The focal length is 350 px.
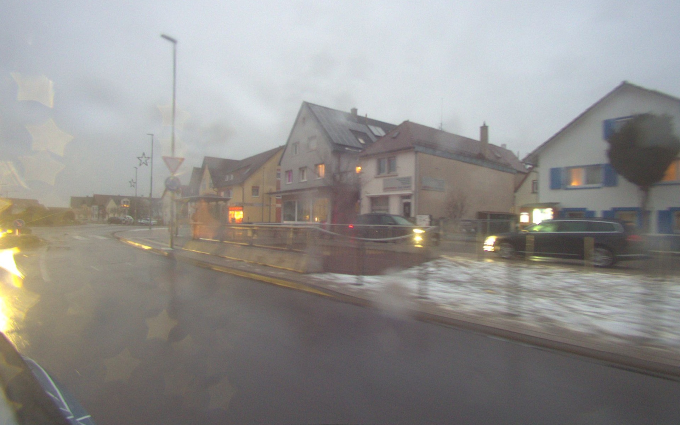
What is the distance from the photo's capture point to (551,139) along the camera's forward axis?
19316 millimetres

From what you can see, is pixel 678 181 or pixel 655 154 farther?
pixel 678 181

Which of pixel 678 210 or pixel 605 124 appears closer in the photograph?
pixel 678 210

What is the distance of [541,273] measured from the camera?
8.72m

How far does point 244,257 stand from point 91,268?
4442mm

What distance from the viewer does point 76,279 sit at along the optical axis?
27.3ft

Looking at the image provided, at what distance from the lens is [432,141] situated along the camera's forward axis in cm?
2779

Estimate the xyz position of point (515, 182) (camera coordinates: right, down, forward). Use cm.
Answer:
(1772, -274, 3474)

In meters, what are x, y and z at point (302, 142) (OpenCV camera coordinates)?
(-3.30, -6.72, 35.69)

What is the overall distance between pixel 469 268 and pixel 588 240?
13.1 ft

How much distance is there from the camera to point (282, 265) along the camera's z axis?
8.68 metres

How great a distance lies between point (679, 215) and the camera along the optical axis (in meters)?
15.7

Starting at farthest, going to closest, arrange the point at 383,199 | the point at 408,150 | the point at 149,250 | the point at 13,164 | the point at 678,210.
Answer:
the point at 383,199, the point at 408,150, the point at 13,164, the point at 678,210, the point at 149,250

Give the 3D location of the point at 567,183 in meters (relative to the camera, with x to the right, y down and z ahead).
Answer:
(12.52, -1.46, 19.04)

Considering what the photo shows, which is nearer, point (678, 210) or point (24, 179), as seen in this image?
point (678, 210)

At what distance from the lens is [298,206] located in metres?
36.8

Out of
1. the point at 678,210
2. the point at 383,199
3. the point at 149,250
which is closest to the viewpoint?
the point at 149,250

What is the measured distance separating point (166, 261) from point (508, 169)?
104 ft

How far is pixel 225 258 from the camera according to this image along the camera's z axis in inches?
431

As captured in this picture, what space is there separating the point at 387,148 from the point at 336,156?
614cm

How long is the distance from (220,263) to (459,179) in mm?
22620

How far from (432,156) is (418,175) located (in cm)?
210

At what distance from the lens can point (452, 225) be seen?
1082 inches
